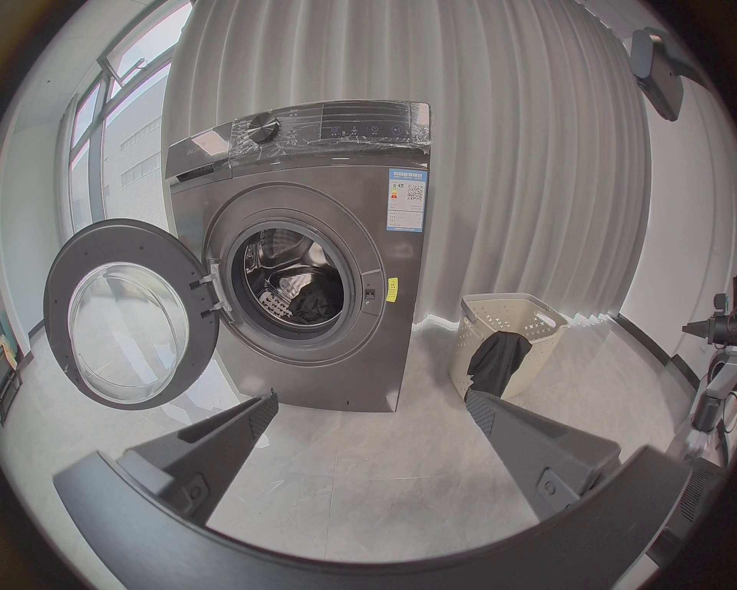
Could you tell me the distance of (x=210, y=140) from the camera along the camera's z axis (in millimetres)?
274

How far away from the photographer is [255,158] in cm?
29.6

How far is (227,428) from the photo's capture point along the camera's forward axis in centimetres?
5.6

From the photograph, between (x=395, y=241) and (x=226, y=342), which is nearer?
(x=395, y=241)

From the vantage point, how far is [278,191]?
1.093 ft

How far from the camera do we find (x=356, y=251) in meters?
0.39

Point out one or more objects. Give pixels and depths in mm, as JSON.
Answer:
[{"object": "dark garment", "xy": [312, 305], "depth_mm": 605}]

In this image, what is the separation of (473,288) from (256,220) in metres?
1.04

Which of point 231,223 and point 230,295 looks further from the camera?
point 230,295

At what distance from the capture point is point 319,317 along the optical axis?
23.96 inches

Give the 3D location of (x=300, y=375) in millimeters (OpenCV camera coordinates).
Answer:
(-198, 241, 547)

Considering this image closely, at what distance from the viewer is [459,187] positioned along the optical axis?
0.83 metres

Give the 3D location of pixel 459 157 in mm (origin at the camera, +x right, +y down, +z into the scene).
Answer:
(425, -634, 767)

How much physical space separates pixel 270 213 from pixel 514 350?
69.0 centimetres

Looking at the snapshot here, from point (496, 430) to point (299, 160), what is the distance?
16.40 inches

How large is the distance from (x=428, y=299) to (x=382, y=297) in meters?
0.73

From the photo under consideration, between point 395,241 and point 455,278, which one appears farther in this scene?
point 455,278

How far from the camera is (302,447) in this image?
1.670 feet
